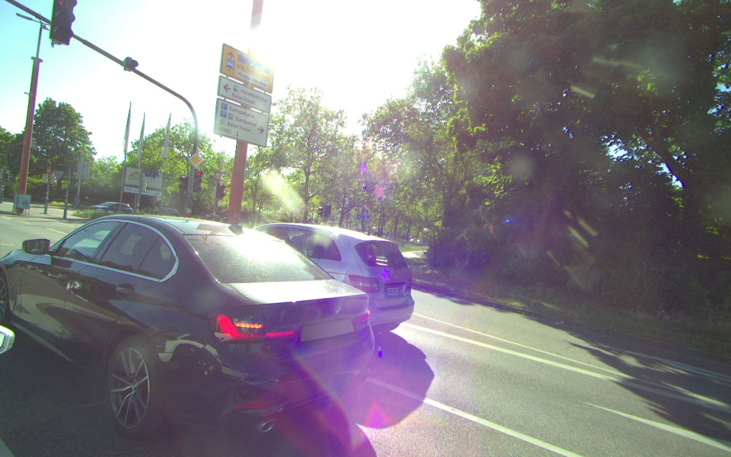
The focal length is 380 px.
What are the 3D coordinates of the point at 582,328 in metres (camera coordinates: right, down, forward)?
(5.49, 2.20, 9.58)

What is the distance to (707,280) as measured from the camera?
10851mm

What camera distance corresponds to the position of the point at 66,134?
55.7 meters

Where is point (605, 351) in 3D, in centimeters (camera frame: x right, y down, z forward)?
(464, 211, 730)

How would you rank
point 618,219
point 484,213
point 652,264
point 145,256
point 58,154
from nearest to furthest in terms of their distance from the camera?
point 145,256, point 652,264, point 618,219, point 484,213, point 58,154

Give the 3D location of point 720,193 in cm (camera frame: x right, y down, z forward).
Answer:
(921, -113, 977)

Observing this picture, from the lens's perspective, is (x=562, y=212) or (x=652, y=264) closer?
(x=652, y=264)

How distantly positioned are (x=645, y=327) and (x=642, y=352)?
226 centimetres

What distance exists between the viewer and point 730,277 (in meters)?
10.6

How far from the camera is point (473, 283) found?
1435 cm

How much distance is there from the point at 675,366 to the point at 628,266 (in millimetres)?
6328

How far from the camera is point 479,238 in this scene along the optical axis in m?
15.9

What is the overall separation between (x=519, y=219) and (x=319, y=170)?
21820 mm

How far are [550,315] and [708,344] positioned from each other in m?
3.24

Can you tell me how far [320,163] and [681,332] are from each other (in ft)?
99.2

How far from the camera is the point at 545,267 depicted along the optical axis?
13937 mm

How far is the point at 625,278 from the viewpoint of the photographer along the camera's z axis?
11695mm

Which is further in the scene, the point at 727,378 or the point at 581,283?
the point at 581,283

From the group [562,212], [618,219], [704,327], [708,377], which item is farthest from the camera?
[562,212]

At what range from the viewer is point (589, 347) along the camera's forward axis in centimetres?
747

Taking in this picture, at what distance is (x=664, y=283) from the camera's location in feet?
35.7

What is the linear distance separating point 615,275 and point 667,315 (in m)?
1.69

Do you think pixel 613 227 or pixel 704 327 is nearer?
pixel 704 327
